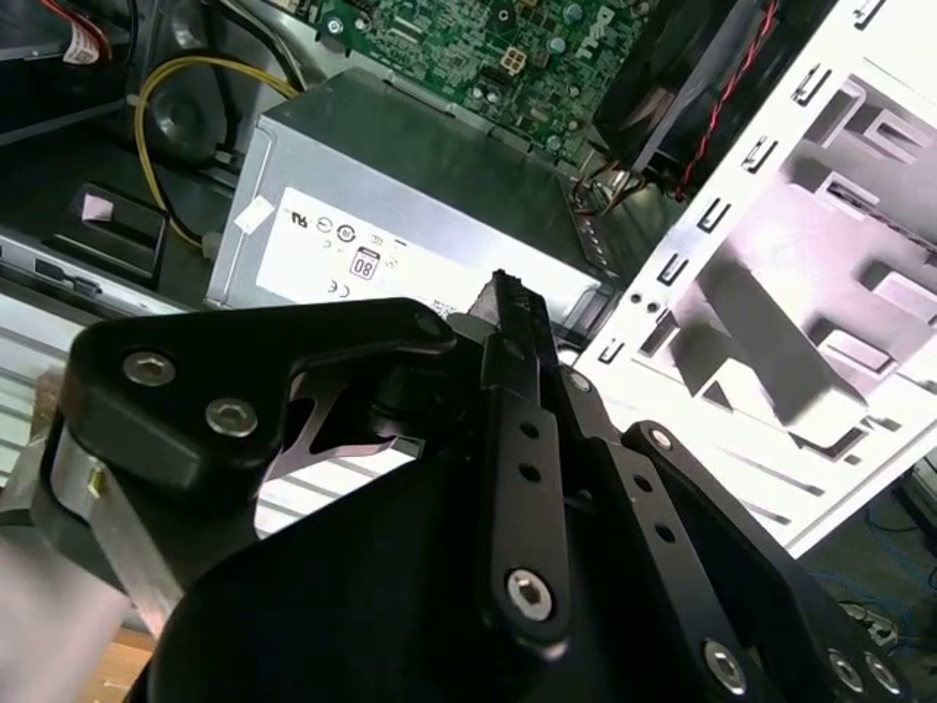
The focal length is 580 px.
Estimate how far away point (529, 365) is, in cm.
11.6
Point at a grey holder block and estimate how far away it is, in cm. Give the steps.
Position in the image: (817, 406)
Edges: (755, 373), (800, 331)
Apparent size = √((800 - 755)² + (373 - 331)²) = 62 px
Real size ≈ 3.0 cm
Distance from the camera = focal length × real size / apparent size = 580 × 3.0 / 62 = 28.1 cm
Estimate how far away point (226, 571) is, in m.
0.060
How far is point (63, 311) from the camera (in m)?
0.217
